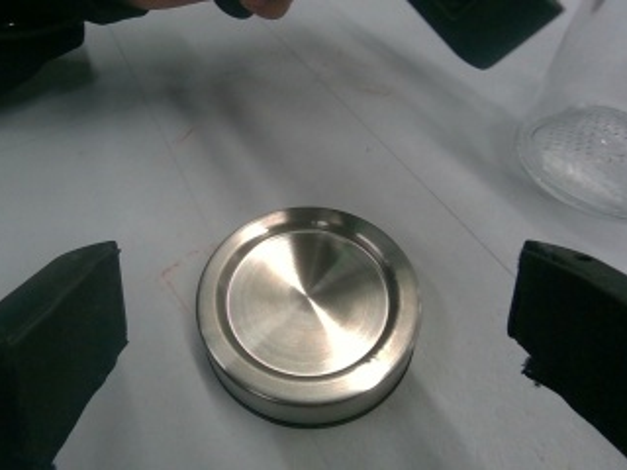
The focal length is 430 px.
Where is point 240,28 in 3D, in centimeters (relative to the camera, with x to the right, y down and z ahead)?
(-4.8, -13.4, 27.3)

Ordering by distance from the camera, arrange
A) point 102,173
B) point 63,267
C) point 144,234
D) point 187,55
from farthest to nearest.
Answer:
point 187,55 → point 102,173 → point 144,234 → point 63,267

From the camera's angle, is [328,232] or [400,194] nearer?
[328,232]

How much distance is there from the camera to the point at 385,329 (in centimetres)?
12.9

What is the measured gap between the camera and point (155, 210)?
0.596ft

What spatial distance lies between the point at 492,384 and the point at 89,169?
0.19 meters

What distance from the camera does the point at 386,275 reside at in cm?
14.0

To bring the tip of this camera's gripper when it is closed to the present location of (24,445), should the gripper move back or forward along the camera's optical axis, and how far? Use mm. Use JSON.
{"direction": "back", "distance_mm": 57}

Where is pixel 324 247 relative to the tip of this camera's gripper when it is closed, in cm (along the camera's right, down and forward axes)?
(0.4, -0.2, 3.5)

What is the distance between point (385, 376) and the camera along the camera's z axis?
12.1 cm

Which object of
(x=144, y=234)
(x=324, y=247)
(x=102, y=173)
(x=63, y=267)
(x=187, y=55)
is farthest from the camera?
(x=187, y=55)

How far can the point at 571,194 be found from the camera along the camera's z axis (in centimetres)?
18.4

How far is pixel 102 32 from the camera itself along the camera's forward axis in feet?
0.89

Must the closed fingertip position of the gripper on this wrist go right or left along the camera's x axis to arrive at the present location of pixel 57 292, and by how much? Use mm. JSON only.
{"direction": "left", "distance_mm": 41}

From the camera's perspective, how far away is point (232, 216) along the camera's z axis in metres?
0.18

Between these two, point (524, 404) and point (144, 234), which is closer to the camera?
point (524, 404)

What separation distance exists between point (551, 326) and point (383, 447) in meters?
0.07

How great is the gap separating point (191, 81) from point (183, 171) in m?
0.07

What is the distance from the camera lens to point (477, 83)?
234mm

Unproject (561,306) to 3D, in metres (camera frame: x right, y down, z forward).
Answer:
(0.044, 0.013, 0.080)

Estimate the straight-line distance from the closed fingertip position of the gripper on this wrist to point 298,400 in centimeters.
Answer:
3.9

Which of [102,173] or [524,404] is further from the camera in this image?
[102,173]

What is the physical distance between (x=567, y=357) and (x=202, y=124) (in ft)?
0.61

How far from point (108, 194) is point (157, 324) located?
0.07 metres

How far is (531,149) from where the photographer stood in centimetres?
20.2

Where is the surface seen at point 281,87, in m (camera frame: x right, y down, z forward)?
(-0.018, -0.082, 0.234)

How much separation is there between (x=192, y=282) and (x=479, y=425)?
0.11 metres
